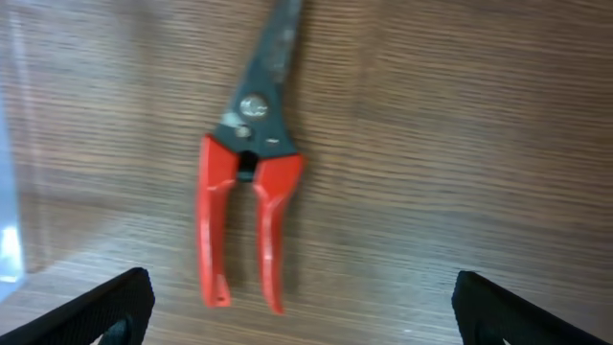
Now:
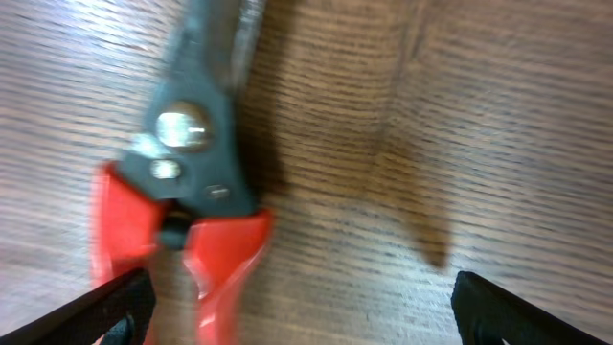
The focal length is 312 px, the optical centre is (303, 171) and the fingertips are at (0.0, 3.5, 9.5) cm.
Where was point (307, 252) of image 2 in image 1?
[321, 186]
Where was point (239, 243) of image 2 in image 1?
[285, 172]
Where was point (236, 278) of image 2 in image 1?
[280, 197]
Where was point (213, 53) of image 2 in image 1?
[268, 65]
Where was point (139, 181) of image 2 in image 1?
[226, 141]
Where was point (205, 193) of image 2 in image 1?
[265, 143]
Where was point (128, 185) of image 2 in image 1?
[220, 144]
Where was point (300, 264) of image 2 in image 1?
[316, 195]
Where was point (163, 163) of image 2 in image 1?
[241, 128]
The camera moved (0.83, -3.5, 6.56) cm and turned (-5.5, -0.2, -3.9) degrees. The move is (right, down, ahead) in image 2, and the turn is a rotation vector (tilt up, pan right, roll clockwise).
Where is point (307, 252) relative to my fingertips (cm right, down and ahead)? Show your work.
Same point in image 1: (321, 186)
Lens distortion: small
Corrected for the turn = (321, 186) rotated by (5.5, 0.2, 3.9) degrees = (322, 157)
Disparity in y = 157 - 252 = -95 px
Pixels from centre = 157 - 171 = -14 px
Depth = (focal length * move down - pixels from centre * move ahead) / disparity = (312 * (-3.5) - (-14) * 6.56) / (-95) = (-1092 - (-91.84)) / (-95) = -1000.16 / (-95) = 10.5 cm
Right of the camera = (x - centre x) * depth / focal length = (307 - 303) * 10.5 / 312 = 0.1 cm
Down from the camera = (y - centre y) * depth / focal length = (252 - 171) * 10.5 / 312 = 2.7 cm
From the fingertips = (right, down, depth) - fingertips = (0.1, 2.7, 10.5) - (0.0, 3.5, 9.5) = (0.1, -0.8, 1.0) cm
If I closed now, would that point be between the fingertips? maybe
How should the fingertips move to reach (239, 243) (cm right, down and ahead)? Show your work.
Same point in image 1: (285, 172)
Lens distortion: small
Corrected for the turn = (285, 172) rotated by (5.5, 0.2, 3.9) degrees = (287, 141)
Disparity in y = 141 - 243 = -102 px
Pixels from centre = 141 - 171 = -30 px
Depth = (focal length * move down - pixels from centre * move ahead) / disparity = (312 * (-3.5) - (-30) * 6.56) / (-102) = (-1092 - (-196.8)) / (-102) = -895.2 / (-102) = 8.8 cm
Right of the camera = (x - centre x) * depth / focal length = (239 - 303) * 8.8 / 312 = -1.8 cm
Down from the camera = (y - centre y) * depth / focal length = (243 - 171) * 8.8 / 312 = 2.0 cm
From the fingertips = (right, down, depth) - fingertips = (-1.8, 2.0, 8.8) - (0.0, 3.5, 9.5) = (-1.8, -1.5, -0.7) cm
If I closed now, would that point be between the fingertips? maybe
